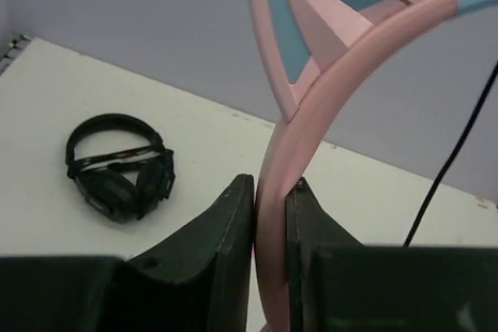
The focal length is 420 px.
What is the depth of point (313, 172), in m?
0.873
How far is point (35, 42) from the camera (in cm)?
79.8
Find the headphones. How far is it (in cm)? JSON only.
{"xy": [120, 200], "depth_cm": 61.0}
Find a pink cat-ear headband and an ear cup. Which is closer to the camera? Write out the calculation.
Pink cat-ear headband: pixel (332, 13), depth ≈ 10.4 cm
Ear cup: pixel (151, 179), depth ≈ 63.9 cm
Compare the depths: 10.4 < 63.9
Closer to the camera: pink cat-ear headband
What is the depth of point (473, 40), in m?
0.712
